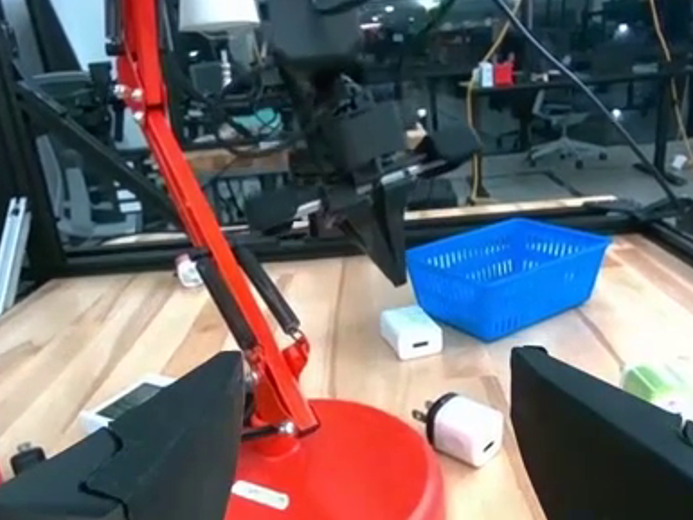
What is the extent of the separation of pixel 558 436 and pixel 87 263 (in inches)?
29.07

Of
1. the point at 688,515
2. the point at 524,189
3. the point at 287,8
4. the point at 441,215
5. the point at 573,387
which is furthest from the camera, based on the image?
the point at 524,189

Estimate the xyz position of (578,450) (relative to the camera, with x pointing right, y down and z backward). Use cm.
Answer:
(3.2, 2.7, -8.3)

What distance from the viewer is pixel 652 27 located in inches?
147.90

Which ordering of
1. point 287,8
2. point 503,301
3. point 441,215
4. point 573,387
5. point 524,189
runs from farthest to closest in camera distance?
1. point 524,189
2. point 441,215
3. point 503,301
4. point 287,8
5. point 573,387

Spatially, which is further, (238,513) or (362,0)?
(362,0)

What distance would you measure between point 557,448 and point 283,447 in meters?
0.247

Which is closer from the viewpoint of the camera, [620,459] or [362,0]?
[620,459]

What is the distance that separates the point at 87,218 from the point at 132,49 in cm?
215.9

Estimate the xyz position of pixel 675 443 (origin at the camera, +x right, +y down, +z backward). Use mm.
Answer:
(39, 22, -70)

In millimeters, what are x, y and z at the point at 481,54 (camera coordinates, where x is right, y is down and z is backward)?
(850, -1293, -3820)

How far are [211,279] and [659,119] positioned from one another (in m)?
4.117

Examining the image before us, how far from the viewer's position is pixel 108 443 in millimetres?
70

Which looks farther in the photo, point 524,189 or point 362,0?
point 524,189

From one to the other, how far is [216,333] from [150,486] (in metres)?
0.491

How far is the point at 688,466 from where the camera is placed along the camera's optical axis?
65mm

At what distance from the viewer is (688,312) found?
0.503 m

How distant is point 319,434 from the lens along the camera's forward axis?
0.340 meters

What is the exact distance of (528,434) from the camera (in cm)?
9.9

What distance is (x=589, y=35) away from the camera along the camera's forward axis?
12.503 feet

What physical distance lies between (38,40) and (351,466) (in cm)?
420.4

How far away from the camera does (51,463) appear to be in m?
0.065

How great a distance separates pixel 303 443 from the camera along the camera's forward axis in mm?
330
